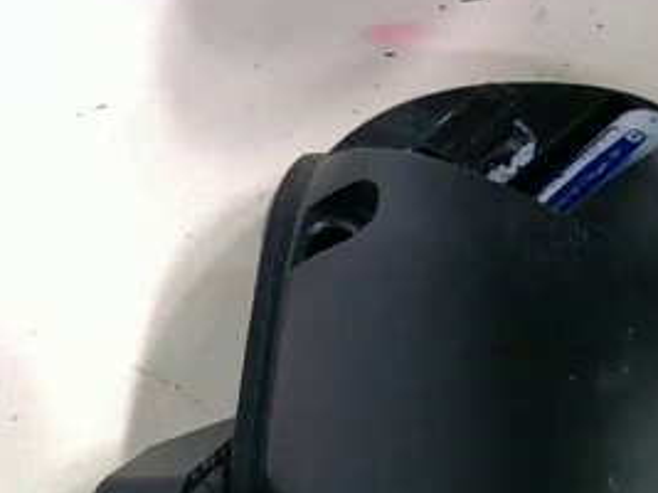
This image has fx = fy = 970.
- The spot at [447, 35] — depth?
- Approximately 15.8 centimeters.
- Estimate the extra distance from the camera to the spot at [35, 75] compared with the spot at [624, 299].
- About 7.1 centimeters further away.
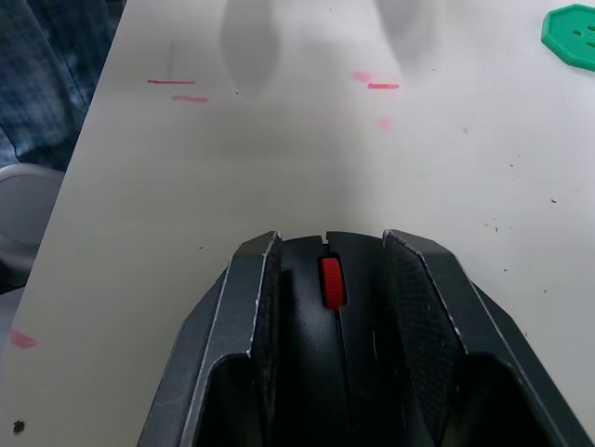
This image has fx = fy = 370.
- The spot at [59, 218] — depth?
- Approximately 13.5 centimeters.
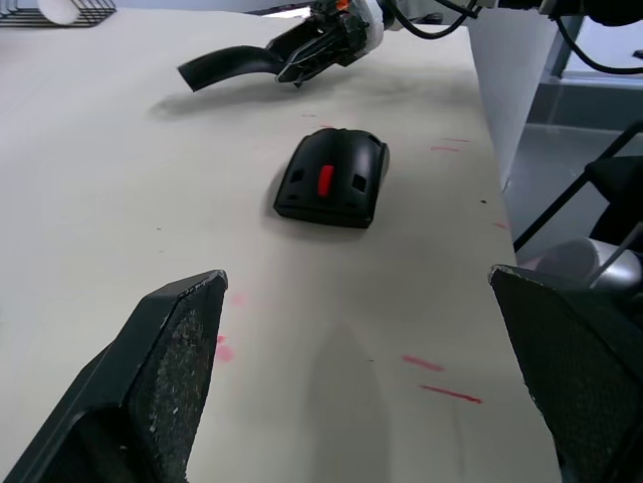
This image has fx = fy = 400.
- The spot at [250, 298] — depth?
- Approximately 19.4 centimeters.
